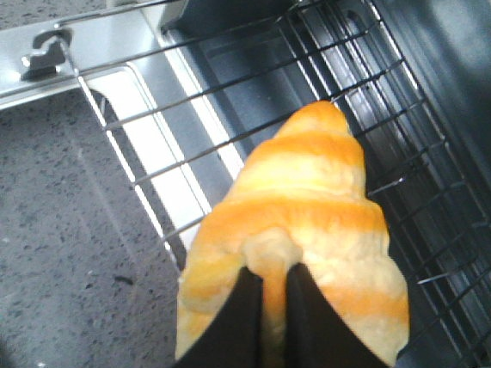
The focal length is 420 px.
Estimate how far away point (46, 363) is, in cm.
19.2
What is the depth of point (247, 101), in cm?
23.5
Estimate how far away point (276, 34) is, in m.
0.264
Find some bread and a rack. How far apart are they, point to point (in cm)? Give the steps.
Bread: at (295, 207), depth ≈ 11.8 cm
Rack: at (331, 46), depth ≈ 27.0 cm
Offset across the image ≈ 9.9 cm
Depth offset = 27.0 - 11.8 = 15.2 cm
Total distance = √(offset across the image² + depth offset²) = √(9.9² + 15.2²) = 18.1 cm
